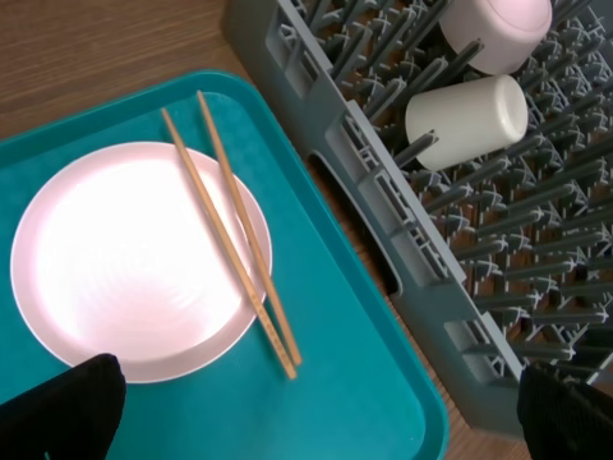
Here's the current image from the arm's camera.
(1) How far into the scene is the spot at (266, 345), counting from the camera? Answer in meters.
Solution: The spot at (266, 345) sits about 0.351 m away.
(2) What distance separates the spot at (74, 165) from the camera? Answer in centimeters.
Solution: Estimated at 32.4 cm.
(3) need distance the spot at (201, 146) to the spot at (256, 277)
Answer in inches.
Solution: 5.0 in or so.
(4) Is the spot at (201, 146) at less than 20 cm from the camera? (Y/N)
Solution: N.
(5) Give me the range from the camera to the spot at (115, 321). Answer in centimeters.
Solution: Around 32.2 cm.
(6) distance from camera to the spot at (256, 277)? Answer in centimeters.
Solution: Looks like 35.1 cm.
